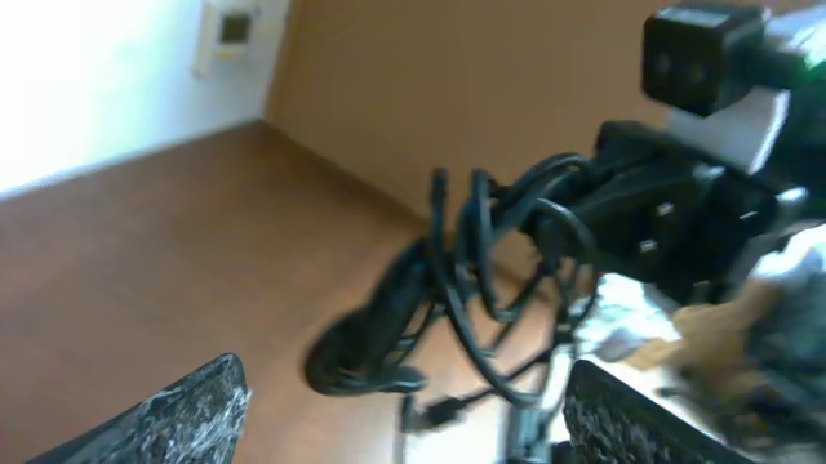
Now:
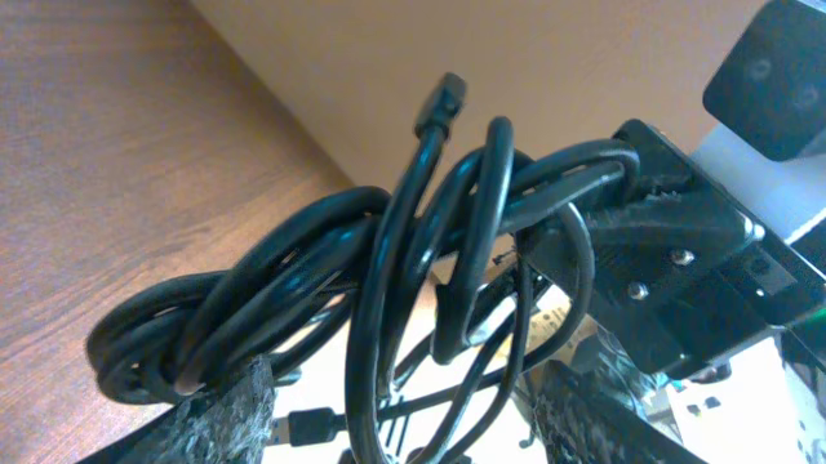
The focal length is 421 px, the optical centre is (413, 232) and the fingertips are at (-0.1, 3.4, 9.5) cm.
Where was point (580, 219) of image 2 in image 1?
[558, 208]
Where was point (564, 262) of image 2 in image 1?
[569, 240]
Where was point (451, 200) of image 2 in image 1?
[463, 230]
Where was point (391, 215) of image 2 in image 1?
[435, 251]
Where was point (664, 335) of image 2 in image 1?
[684, 272]
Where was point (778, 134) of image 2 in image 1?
[696, 100]
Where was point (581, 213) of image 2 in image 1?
[561, 204]
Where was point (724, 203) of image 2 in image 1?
[684, 159]
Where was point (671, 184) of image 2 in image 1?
[638, 161]
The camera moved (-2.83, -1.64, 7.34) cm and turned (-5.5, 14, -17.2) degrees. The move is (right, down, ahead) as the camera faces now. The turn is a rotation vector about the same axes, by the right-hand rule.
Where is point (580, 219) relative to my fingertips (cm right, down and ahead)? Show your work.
Same point in image 1: (558, 208)
Lens distortion: small
Without the rotation = (558, 208) rotated by (5.5, -14, 17.2) degrees = (458, 197)
Shift in x = 458 − 580 = -122 px
Pixels from centre = 458 − 413 = 45 px
Depth = (focal length × move right − pixels from centre × move ahead) ÷ shift = (421 × (-2.83) − 45 × 7.34) ÷ (-122) = (-1191.43 − 330.3) ÷ (-122) = -1521.73 ÷ (-122) = 12.5 cm
Right of the camera = (x − centre x) × depth ÷ focal length = (580 − 413) × 12.5 ÷ 421 = 5.0 cm
Down from the camera = (y − centre y) × depth ÷ focal length = (219 − 232) × 12.5 ÷ 421 = -0.4 cm
Offset = (right, down, depth) − fingertips = (5.0, -0.4, 12.5) − (-0.1, 3.4, 9.5) = (5.1, -3.8, 3.0) cm
Is that point where the fingertips would close? no
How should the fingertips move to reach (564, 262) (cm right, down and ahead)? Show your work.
Same point in image 1: (569, 240)
Lens distortion: small
Without the rotation = (569, 240) rotated by (5.5, -14, 17.2) degrees = (458, 229)
Shift in x = 458 − 564 = -106 px
Pixels from centre = 458 − 413 = 45 px
Depth = (focal length × move right − pixels from centre × move ahead) ÷ shift = (421 × (-2.83) − 45 × 7.34) ÷ (-106) = (-1191.43 − 330.3) ÷ (-106) = -1521.73 ÷ (-106) = 14.4 cm
Right of the camera = (x − centre x) × depth ÷ focal length = (564 − 413) × 14.4 ÷ 421 = 5.2 cm
Down from the camera = (y − centre y) × depth ÷ focal length = (262 − 232) × 14.4 ÷ 421 = 1.0 cm
Offset = (right, down, depth) − fingertips = (5.2, 1.0, 14.4) − (-0.1, 3.4, 9.5) = (5.3, -2.4, 4.9) cm
Is that point where the fingertips would close? no
